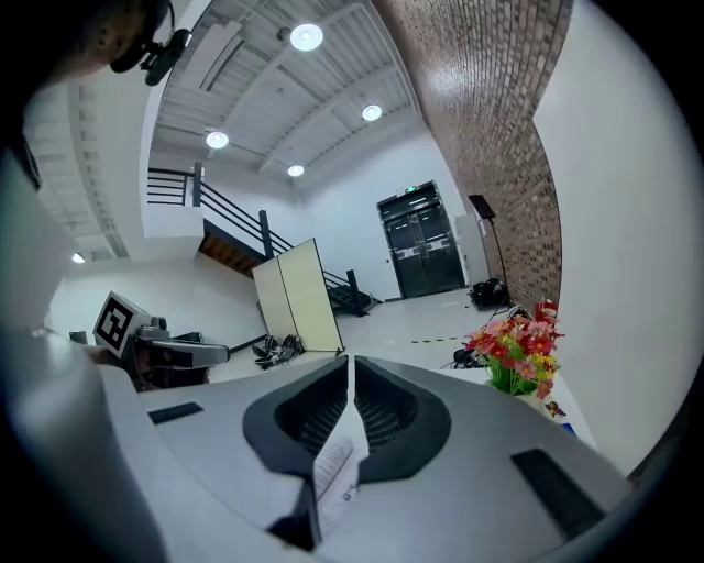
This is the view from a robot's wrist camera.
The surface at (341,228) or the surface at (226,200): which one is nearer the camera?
The surface at (226,200).

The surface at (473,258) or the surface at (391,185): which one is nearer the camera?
The surface at (473,258).

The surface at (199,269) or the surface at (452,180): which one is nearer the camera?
The surface at (199,269).

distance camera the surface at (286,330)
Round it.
3.0 metres.

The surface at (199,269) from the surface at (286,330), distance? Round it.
2.8 metres.

